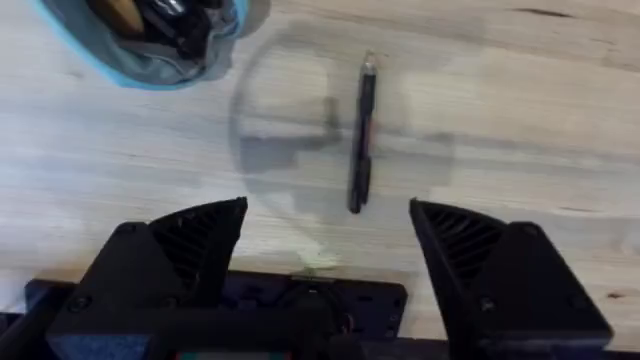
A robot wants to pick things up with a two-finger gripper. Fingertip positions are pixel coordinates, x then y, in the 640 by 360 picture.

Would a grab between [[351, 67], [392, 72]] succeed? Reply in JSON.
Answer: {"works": false, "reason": "off_balance"}

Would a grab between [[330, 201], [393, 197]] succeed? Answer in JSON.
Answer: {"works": false, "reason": "off_balance"}

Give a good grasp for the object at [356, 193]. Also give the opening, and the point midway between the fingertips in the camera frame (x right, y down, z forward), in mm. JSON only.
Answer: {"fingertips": [[345, 143], [383, 144]], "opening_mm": 36, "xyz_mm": [36, -28, 332]}

